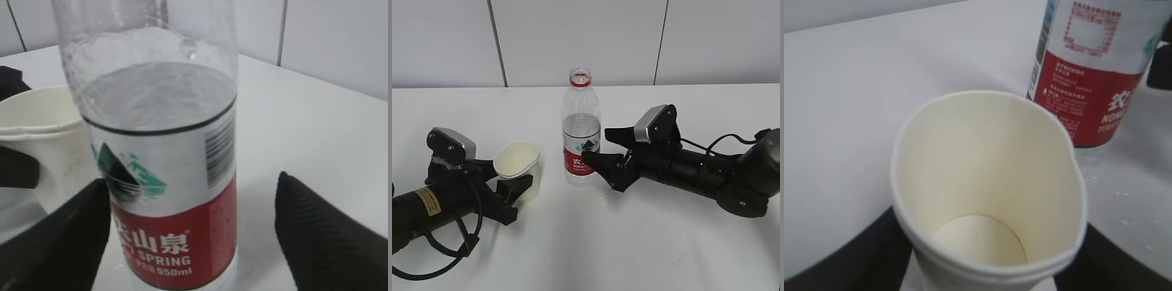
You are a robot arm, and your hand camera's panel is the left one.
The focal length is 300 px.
The distance from the fingertips to the bottle located at (170, 200) is 1.4 centimetres.
